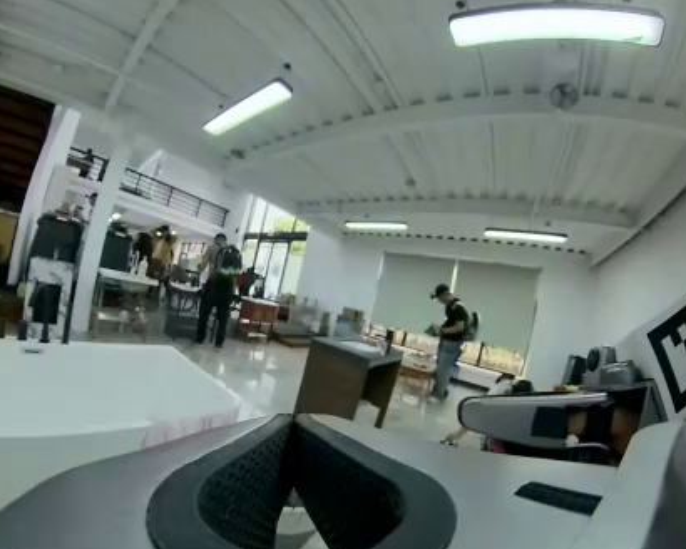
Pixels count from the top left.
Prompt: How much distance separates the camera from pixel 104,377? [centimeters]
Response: Around 64.7 centimeters.

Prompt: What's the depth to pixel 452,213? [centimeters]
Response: Around 372.4 centimeters.

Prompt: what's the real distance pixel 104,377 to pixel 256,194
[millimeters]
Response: Around 4055 millimeters.

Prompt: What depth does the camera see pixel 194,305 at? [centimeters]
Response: Around 340.6 centimeters.

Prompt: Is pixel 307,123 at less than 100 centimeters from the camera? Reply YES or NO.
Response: NO.

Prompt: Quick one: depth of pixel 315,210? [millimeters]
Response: Around 4965 millimeters.

